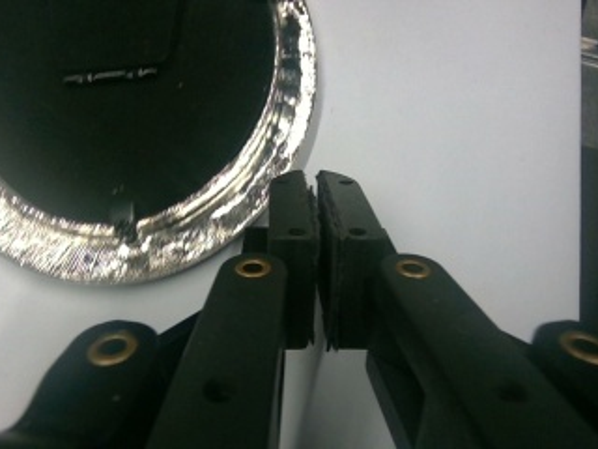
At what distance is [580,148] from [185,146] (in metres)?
0.127

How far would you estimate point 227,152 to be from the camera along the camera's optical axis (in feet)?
0.411

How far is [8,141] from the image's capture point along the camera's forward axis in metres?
0.123

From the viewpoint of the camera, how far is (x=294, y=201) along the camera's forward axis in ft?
0.298

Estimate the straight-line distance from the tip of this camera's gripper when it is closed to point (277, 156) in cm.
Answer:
2.6

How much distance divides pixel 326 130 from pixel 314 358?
0.071 m

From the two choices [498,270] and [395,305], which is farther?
[498,270]

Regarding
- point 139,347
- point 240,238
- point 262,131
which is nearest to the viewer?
point 139,347

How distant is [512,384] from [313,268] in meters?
0.039

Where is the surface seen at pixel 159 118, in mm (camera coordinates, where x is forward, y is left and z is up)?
(128, 45, 34)

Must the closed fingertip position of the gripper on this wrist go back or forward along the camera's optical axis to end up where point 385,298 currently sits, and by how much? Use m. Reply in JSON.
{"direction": "back", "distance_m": 0.039}

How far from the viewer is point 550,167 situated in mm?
130

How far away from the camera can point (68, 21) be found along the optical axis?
14.0 cm

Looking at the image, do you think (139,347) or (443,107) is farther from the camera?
(443,107)

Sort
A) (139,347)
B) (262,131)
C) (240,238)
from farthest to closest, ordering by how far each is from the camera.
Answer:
(262,131) > (240,238) > (139,347)

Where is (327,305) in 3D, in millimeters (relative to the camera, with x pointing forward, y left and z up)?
(84, -6, -17)

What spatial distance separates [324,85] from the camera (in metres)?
0.140

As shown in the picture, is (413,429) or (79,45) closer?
(413,429)

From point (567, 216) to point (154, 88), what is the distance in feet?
0.442

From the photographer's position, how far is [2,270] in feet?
0.350

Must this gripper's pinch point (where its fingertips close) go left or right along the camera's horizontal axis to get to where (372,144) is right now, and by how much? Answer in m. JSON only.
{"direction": "right", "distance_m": 0.023}

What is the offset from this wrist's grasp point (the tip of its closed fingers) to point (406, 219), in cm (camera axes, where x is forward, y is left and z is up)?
(1.2, -3.1, -0.3)

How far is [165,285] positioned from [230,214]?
2.6 centimetres

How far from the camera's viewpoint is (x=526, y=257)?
0.117 m

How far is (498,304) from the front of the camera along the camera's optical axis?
11.1cm

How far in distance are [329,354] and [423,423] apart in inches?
1.79

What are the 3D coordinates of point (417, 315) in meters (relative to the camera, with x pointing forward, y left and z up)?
(0.061, -0.018, -0.014)
